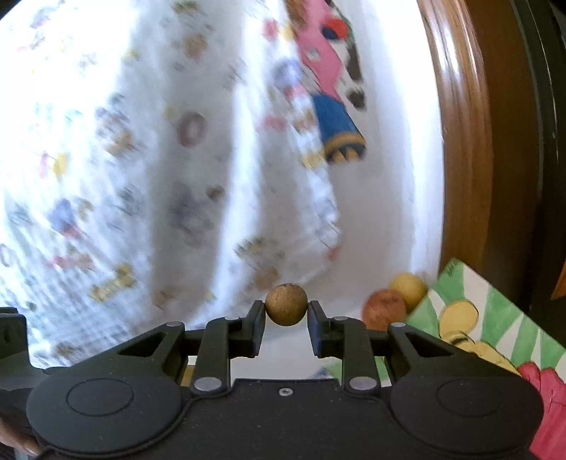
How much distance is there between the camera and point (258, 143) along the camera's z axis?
0.859ft

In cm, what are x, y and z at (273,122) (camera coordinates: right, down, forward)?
(-1.3, -12.8, 26.0)

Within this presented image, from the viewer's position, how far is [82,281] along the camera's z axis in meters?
0.239

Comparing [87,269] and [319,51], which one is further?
[319,51]

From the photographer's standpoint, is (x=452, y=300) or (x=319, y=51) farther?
(x=452, y=300)

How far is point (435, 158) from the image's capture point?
30.8cm

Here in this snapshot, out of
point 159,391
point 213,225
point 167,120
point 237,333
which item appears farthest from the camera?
point 213,225

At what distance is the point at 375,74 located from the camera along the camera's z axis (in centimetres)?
30.0

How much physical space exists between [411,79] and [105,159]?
1.304ft

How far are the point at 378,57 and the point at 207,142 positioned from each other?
0.269 m

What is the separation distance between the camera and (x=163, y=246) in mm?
266

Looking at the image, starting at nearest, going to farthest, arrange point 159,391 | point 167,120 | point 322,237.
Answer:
point 159,391 → point 167,120 → point 322,237

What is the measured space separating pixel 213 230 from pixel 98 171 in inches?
5.76

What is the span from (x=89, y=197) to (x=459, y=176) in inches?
16.93

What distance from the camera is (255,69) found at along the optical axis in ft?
0.784

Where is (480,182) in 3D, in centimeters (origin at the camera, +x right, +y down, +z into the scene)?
(23.7, -7.5, 25.2)

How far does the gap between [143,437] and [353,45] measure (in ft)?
1.344

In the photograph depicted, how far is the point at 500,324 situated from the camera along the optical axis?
253 mm

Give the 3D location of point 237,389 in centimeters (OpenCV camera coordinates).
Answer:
(-1.1, 3.3, 5.3)

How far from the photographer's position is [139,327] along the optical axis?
282 millimetres

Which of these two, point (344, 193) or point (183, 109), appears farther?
point (344, 193)

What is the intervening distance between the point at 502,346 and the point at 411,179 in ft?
0.912

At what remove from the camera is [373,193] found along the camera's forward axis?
0.357 meters
